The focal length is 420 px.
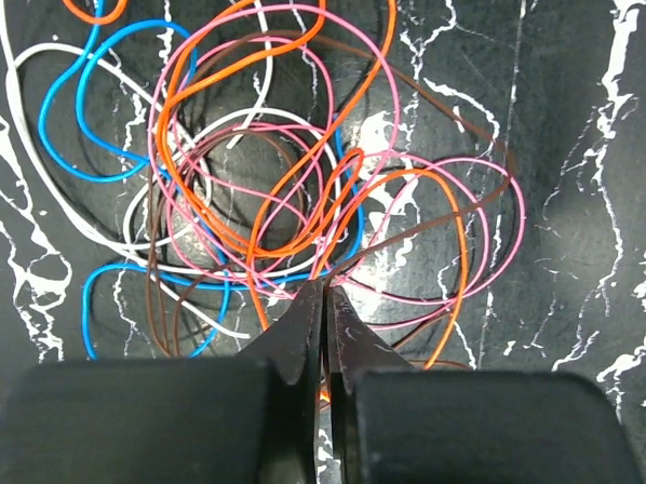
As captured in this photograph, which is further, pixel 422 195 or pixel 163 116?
pixel 422 195

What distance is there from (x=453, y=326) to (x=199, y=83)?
0.153 meters

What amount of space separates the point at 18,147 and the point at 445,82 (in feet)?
0.575

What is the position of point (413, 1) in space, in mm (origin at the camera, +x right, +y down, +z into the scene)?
(35, -92, 160)

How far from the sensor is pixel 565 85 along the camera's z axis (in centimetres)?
17.0

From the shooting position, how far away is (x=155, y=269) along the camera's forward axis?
18.5cm

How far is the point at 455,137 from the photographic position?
0.573 feet

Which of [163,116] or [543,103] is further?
[543,103]

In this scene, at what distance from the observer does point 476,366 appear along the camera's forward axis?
20.7cm

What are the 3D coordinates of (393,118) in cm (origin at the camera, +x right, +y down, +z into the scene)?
(2.9, -5.1, 17.2)

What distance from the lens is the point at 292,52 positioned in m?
0.164

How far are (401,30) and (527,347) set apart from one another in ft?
0.517

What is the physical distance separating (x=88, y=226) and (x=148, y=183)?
0.108ft

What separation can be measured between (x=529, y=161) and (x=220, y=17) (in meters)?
0.136

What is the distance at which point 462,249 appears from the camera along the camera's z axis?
0.186 meters

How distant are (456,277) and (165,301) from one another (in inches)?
5.26

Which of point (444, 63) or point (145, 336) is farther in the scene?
point (145, 336)

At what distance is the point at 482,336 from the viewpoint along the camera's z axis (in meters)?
0.202

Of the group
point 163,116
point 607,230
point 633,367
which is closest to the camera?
point 163,116

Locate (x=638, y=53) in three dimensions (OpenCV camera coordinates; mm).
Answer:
(129, -77, 166)

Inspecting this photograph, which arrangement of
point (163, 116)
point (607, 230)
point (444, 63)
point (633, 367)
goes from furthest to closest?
1. point (633, 367)
2. point (607, 230)
3. point (444, 63)
4. point (163, 116)

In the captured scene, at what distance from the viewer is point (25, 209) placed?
0.180m

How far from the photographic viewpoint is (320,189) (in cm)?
17.7
